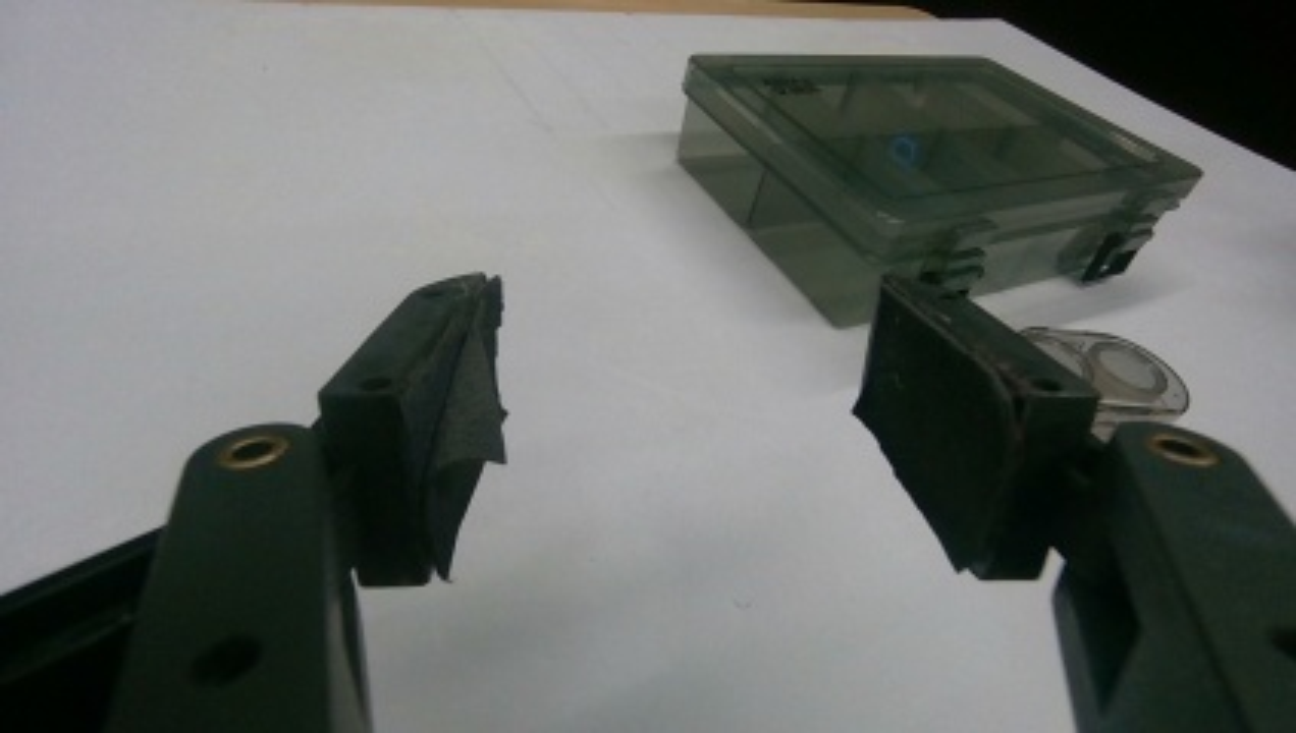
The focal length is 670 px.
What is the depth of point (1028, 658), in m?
0.17
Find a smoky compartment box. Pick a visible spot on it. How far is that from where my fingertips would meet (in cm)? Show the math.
Where the fingertips would meet: pixel (678, 338), depth ≈ 10.8 cm
Smoky compartment box: pixel (1056, 200), depth ≈ 24.8 cm
Forward = object depth - fingertip depth = 24.8 - 10.8 = 14.0 cm
Right of the fingertips ≈ 14.9 cm
Down from the fingertips ≈ -5.8 cm
Distance = √(forward² + right² + down²) = √(14.0² + 14.9² + (-5.8)²) = 21.3 cm
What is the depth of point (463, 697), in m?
0.13
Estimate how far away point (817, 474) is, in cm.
19.4
